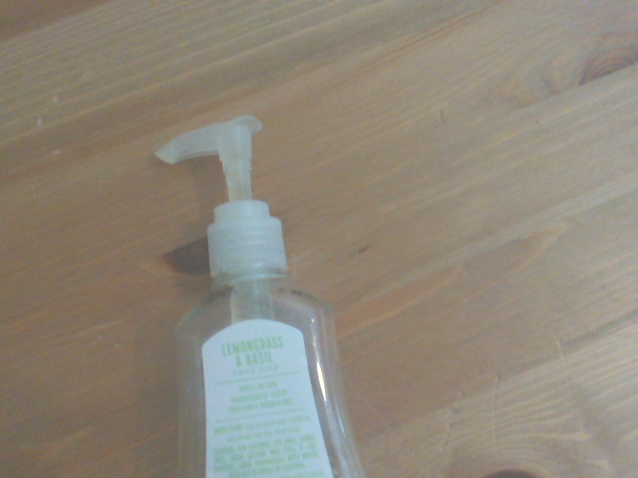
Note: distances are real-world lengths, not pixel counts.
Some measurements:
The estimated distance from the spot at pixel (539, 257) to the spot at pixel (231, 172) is 5in.
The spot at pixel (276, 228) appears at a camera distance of 8in.
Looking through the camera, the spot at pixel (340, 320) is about 9in away.
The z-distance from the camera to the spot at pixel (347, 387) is 9in.
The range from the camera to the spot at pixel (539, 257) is 9in.
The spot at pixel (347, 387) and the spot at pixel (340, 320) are 1in apart.
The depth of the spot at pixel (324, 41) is 10in.
